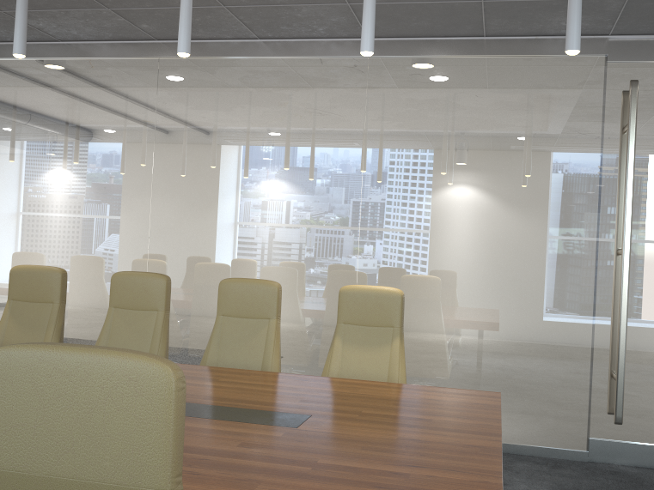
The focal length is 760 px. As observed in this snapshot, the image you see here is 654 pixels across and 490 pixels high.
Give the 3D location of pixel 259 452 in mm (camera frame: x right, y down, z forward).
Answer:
(-237, 736, 2703)

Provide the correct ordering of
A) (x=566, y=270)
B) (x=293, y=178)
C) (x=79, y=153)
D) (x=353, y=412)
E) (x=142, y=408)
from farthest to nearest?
(x=79, y=153) → (x=293, y=178) → (x=566, y=270) → (x=353, y=412) → (x=142, y=408)

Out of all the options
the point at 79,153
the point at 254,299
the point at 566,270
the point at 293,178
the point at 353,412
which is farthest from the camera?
the point at 79,153

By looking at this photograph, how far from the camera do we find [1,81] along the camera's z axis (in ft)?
24.7

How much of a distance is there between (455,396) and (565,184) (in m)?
3.00

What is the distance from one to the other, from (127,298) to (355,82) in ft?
9.35

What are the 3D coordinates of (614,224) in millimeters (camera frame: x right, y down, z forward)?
(2363, -170, 6279)

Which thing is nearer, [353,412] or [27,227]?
[353,412]

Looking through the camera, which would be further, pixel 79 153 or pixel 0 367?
pixel 79 153

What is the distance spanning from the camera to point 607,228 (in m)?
6.29

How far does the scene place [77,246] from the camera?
7309 mm

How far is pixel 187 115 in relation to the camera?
23.2ft

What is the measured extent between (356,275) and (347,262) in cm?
14

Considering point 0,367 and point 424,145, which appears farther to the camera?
point 424,145

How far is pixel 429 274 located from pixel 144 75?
10.7 feet

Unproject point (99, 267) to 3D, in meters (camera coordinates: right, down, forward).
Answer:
(-2.17, 0.21, 7.25)

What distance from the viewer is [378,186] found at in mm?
6680

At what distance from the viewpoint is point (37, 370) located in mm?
1526

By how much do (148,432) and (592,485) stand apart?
4.93 m

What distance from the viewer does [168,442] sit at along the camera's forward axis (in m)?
1.46

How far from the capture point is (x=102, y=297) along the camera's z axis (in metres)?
7.24

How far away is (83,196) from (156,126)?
990 mm

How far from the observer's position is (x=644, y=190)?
20.5ft
